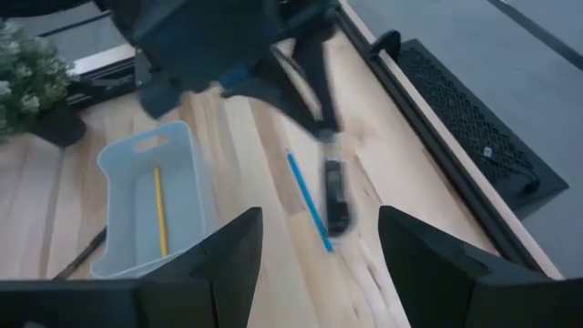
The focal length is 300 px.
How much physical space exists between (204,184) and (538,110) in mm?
1678

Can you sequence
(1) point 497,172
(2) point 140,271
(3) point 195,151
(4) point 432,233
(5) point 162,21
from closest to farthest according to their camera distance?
(4) point 432,233
(5) point 162,21
(2) point 140,271
(3) point 195,151
(1) point 497,172

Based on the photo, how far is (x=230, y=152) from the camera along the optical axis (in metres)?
0.480

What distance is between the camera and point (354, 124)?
0.471m

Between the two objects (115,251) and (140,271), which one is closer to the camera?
(140,271)

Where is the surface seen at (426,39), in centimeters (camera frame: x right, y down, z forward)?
(81.7, -76.7, 178.1)

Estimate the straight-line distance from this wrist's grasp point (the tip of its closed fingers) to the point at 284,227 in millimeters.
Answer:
300

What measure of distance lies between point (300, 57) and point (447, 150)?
1.051 ft

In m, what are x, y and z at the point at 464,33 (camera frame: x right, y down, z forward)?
(1.034, -0.798, 1.759)

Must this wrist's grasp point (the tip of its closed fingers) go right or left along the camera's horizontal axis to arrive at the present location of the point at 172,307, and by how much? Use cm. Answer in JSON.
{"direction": "left", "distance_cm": 2.8}

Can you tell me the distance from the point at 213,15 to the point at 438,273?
105mm

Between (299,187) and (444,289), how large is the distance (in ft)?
1.188

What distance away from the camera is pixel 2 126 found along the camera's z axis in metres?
0.413

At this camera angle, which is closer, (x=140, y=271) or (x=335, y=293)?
(x=140, y=271)

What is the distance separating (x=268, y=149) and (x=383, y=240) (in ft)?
1.245

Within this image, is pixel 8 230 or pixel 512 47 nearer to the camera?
pixel 8 230

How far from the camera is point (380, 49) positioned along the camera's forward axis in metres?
0.521

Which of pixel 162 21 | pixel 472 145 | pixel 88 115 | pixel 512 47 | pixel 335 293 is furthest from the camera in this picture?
pixel 512 47

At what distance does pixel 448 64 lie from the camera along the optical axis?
1.649 m

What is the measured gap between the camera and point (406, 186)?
0.404 meters

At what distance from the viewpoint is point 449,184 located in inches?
15.56

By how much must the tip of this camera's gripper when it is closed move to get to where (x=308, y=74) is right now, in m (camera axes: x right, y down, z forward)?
(-0.001, -0.073, 0.068)

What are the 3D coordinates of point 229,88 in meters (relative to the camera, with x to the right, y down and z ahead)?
(-0.038, -0.045, 0.174)

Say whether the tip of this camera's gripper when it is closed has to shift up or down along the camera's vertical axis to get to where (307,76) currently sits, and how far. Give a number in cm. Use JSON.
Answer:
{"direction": "up", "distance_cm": 7.3}

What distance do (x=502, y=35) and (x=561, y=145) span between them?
78.4 cm

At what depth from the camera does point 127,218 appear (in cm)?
42.8

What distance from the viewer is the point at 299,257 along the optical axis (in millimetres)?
377
